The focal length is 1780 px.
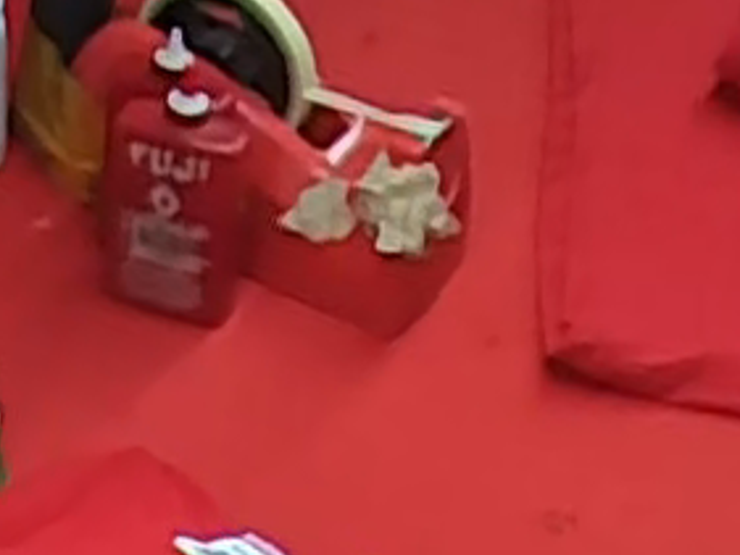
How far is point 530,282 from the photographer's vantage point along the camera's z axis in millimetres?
811

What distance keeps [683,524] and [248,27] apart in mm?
287

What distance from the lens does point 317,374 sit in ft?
2.586

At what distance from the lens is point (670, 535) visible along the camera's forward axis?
2.441 ft

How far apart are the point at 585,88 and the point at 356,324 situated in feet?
0.878

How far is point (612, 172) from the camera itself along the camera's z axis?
3.156ft

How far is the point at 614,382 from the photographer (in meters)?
0.791

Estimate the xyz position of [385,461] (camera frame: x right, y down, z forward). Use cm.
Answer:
(0.7, 7.9, 76.2)

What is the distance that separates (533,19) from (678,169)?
116 millimetres

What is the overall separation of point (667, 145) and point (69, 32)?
1.097 feet

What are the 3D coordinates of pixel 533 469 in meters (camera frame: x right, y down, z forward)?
(0.070, 0.082, 0.757)

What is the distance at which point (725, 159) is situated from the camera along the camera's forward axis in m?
0.950

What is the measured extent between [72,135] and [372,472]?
0.718 ft

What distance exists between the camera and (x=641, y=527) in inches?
29.41

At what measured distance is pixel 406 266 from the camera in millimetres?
779

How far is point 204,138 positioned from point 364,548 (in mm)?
185

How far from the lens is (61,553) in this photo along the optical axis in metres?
0.550

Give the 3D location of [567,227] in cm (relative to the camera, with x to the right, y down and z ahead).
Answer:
(9.8, -2.5, 88.7)
